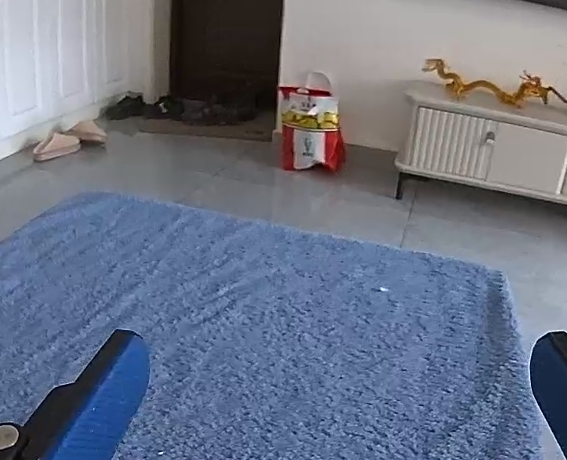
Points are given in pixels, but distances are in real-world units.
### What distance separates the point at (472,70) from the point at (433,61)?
approximately 0.21 m

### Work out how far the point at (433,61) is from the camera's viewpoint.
approximately 1.65 m

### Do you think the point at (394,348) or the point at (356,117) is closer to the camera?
the point at (394,348)

